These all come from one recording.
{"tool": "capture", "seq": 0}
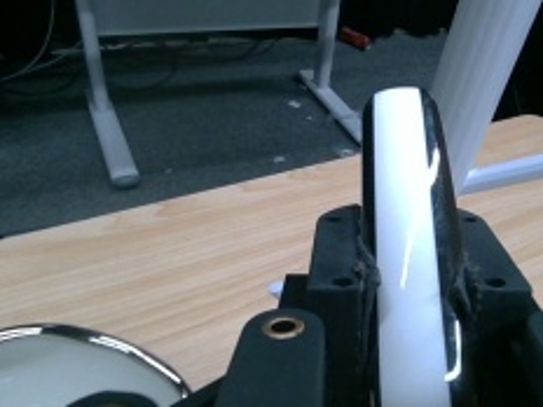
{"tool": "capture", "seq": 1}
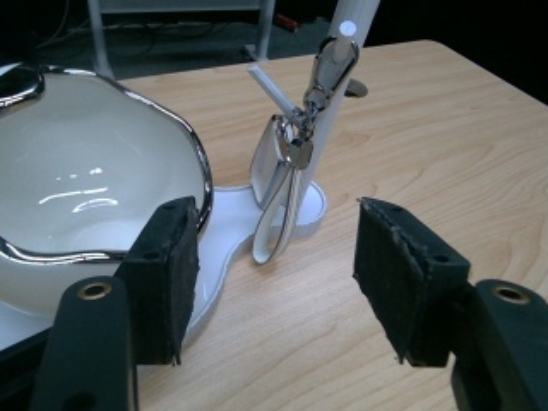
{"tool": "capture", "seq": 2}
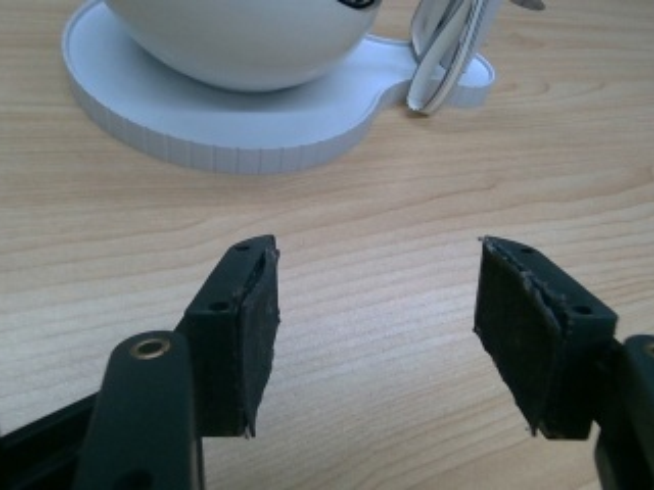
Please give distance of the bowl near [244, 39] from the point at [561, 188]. The distance separating the bowl near [244, 39] and the point at [561, 188] is roughly 19.4 centimetres.
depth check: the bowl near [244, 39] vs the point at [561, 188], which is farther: Between the bowl near [244, 39] and the point at [561, 188], the more distant from the lens is the point at [561, 188].
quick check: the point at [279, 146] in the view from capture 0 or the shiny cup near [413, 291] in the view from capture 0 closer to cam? Between the shiny cup near [413, 291] in the view from capture 0 and the point at [279, 146] in the view from capture 0, the nearer to the camera turns out to be the shiny cup near [413, 291] in the view from capture 0.
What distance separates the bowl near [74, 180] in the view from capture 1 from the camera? From where the picture was taken, the bowl near [74, 180] in the view from capture 1 is about 22.4 centimetres away.
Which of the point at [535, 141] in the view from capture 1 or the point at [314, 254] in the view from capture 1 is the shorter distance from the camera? Looking at the point at [535, 141] in the view from capture 1 and the point at [314, 254] in the view from capture 1, what sits nearer the lens is the point at [314, 254] in the view from capture 1.
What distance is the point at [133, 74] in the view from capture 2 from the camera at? Seen from the camera, the point at [133, 74] in the view from capture 2 lies at a depth of 21.8 centimetres.
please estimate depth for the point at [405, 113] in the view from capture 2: The point at [405, 113] in the view from capture 2 sits 27.1 centimetres from the camera.
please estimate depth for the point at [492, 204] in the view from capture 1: The distance between the camera and the point at [492, 204] in the view from capture 1 comes out to 36.2 centimetres.
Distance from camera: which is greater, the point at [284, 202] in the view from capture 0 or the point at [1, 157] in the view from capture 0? Measured from the camera, the farther of the point at [284, 202] in the view from capture 0 and the point at [1, 157] in the view from capture 0 is the point at [1, 157] in the view from capture 0.
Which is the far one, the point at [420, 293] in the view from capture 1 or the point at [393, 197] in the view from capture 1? As for the point at [420, 293] in the view from capture 1 and the point at [393, 197] in the view from capture 1, the farther away is the point at [393, 197] in the view from capture 1.
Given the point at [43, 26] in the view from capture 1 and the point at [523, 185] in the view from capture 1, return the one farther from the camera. Out of the point at [43, 26] in the view from capture 1 and the point at [523, 185] in the view from capture 1, the one further from the camera is the point at [43, 26] in the view from capture 1.
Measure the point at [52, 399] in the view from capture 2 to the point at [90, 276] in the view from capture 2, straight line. Measured point to point, the point at [52, 399] in the view from capture 2 and the point at [90, 276] in the view from capture 2 are 4.4 centimetres apart.
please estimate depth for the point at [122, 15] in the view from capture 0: The distance between the lens and the point at [122, 15] in the view from capture 0 is 154.9 centimetres.
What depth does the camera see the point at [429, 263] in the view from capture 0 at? Seen from the camera, the point at [429, 263] in the view from capture 0 lies at a depth of 8.3 centimetres.
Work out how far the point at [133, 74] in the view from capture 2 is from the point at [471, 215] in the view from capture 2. Going straight from the point at [133, 74] in the view from capture 2 to the point at [471, 215] in the view from capture 2 covers 18.1 centimetres.
